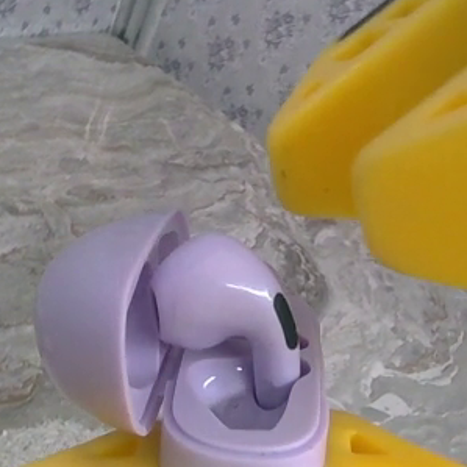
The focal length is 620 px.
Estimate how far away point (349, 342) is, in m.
0.476
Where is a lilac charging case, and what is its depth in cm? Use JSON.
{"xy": [242, 464], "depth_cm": 6.6}
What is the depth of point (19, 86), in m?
0.572
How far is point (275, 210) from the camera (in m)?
0.587
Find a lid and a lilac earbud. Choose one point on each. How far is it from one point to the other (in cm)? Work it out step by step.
Lid: at (97, 316), depth ≈ 6.8 cm
Lilac earbud: at (217, 294), depth ≈ 7.7 cm
Gap across the image ≈ 1.3 cm
Depth gap = 7.7 − 6.8 = 0.9 cm
Straight-line distance = √(gap across the image² + depth gap²) = √(1.3² + 0.9²) = 1.6 cm
